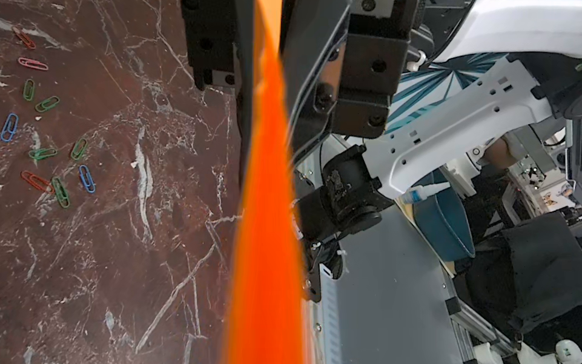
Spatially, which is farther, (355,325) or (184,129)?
(355,325)

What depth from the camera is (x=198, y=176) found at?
497 millimetres

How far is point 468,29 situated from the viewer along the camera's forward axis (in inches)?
11.58

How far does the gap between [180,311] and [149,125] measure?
198 mm

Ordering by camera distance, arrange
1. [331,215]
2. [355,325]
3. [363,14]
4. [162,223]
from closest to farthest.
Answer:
[363,14] < [162,223] < [331,215] < [355,325]

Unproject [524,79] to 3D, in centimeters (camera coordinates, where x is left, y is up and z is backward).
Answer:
(-23.6, 10.1, -42.6)

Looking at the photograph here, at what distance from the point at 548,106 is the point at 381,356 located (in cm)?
38.9

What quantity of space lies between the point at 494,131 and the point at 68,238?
1.417 feet

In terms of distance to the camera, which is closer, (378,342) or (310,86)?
(310,86)

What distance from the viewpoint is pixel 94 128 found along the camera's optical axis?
1.317ft

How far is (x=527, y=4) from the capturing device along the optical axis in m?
0.307

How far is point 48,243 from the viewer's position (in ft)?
1.052

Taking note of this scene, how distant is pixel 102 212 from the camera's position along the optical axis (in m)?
0.371

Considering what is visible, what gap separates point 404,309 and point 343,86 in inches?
25.07

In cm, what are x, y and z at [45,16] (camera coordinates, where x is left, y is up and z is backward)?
(26.8, 16.9, -40.6)

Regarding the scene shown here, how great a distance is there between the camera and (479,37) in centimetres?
30.9

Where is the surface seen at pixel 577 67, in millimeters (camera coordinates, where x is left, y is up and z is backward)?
(-266, 103, -393)

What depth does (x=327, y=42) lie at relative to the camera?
0.478ft

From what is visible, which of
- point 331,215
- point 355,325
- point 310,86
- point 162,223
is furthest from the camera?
point 355,325

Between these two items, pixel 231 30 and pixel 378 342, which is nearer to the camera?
pixel 231 30

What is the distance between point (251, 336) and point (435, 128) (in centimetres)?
44.8

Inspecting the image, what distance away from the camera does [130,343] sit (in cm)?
34.5

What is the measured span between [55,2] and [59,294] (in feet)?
1.006
